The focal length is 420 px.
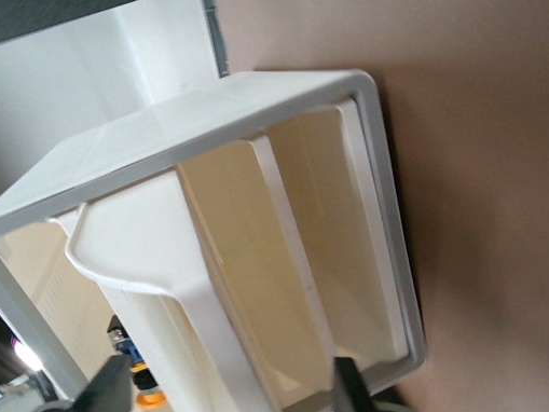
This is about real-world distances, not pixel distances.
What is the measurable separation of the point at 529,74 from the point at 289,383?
0.321 m

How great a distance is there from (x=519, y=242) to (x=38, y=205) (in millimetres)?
279

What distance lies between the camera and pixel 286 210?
1.024ft

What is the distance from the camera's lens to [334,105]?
0.979ft

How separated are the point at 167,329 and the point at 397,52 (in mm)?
242

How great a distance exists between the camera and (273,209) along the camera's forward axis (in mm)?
316

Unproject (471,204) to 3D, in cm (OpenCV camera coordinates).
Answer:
(11.8, -0.1, 25.4)

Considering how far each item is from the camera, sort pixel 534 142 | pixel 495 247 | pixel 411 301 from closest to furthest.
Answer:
pixel 534 142
pixel 495 247
pixel 411 301

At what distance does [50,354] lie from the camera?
11.11 inches

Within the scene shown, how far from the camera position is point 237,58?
0.665 meters

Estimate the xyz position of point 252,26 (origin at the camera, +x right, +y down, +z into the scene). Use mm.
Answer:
(-28, -225, 534)

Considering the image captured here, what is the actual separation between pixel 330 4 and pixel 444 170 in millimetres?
159

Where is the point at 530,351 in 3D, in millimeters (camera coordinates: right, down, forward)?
(152, 87, 250)

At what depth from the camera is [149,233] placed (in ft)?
0.645

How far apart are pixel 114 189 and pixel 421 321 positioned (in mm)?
287

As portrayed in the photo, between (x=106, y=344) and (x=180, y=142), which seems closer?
(x=180, y=142)

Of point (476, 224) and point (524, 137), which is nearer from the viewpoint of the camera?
point (524, 137)

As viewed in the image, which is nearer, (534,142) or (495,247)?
(534,142)

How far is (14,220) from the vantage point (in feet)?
0.827

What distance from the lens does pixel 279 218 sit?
316 millimetres

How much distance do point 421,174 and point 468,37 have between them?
103 millimetres

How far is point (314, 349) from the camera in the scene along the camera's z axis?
379 millimetres

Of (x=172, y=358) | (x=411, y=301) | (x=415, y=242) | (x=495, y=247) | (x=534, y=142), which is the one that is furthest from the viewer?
(x=411, y=301)
